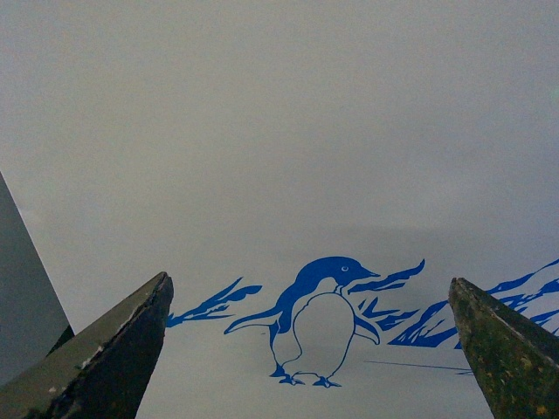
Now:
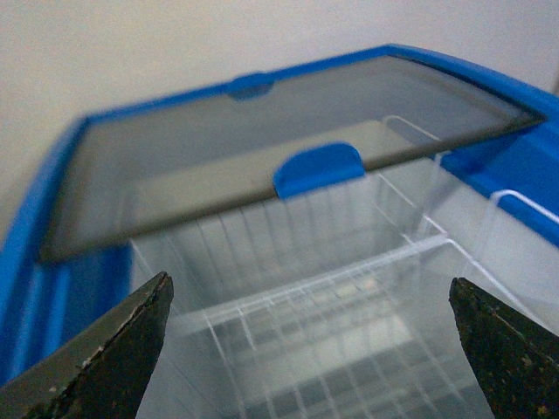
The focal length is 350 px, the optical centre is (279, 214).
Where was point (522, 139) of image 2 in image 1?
out of view
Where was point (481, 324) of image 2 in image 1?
on the gripper
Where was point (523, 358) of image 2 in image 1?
on the gripper
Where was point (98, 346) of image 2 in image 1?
on the gripper
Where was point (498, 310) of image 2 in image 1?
on the gripper
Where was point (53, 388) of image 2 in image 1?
on the gripper
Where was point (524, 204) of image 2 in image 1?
out of view
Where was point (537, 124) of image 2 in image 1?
out of view
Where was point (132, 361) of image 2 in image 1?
on the gripper
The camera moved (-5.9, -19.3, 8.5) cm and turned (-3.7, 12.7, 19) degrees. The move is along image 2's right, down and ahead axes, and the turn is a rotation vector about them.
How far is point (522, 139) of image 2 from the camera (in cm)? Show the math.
Same point in image 1: out of view, so can't triangulate
Estimated depth ≈ 34.7 cm
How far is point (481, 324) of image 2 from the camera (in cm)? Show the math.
Same point in image 1: it moves with the camera, so can't triangulate
Estimated depth ≈ 8.6 cm
